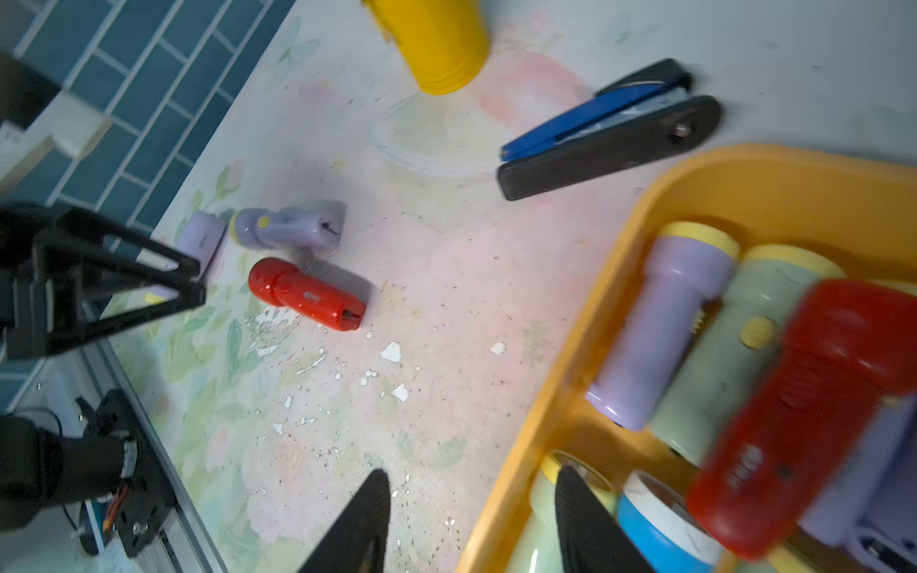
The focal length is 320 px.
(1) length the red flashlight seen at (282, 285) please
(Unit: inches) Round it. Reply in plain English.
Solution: In the real world, the longest dimension of the red flashlight seen at (282, 285) is about 5 in.
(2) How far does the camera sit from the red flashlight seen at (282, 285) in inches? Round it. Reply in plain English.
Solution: From the viewpoint of this photo, the red flashlight seen at (282, 285) is 12 in away.
